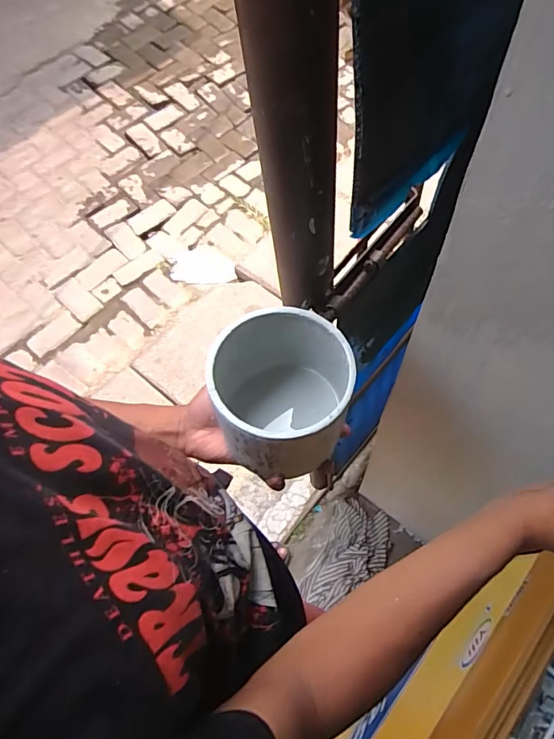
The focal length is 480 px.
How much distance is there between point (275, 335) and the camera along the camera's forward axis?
1.562 feet

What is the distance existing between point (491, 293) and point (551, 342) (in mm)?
66

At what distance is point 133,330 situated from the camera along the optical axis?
210.4 centimetres

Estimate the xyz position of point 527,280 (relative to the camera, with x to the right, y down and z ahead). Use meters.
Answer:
(0.198, -0.068, 0.351)

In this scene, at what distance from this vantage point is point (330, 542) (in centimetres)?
136.4

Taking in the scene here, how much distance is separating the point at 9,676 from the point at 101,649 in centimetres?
4.3

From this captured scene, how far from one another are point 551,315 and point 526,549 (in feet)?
0.624

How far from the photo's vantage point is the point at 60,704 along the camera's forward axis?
20.7 centimetres

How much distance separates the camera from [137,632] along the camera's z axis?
10.23 inches

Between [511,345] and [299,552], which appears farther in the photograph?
[299,552]

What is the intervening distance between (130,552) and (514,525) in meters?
0.286

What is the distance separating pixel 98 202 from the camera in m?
2.369

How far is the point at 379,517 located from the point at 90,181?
2039mm

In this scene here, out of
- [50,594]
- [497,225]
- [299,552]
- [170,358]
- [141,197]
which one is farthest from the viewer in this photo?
[141,197]

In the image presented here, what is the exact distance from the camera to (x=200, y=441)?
0.528 m

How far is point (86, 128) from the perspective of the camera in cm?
256.9

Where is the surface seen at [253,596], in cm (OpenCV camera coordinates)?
(-1.8, 23.0, 48.5)

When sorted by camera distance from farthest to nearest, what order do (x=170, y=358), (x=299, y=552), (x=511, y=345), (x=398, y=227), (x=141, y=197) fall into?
1. (x=141, y=197)
2. (x=170, y=358)
3. (x=299, y=552)
4. (x=398, y=227)
5. (x=511, y=345)

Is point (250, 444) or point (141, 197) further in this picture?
point (141, 197)

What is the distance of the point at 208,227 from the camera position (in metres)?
2.242

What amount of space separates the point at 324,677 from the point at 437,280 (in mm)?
340

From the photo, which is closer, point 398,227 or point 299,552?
point 398,227

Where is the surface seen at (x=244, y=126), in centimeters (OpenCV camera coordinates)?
(-12.2, -117.4, 243.9)
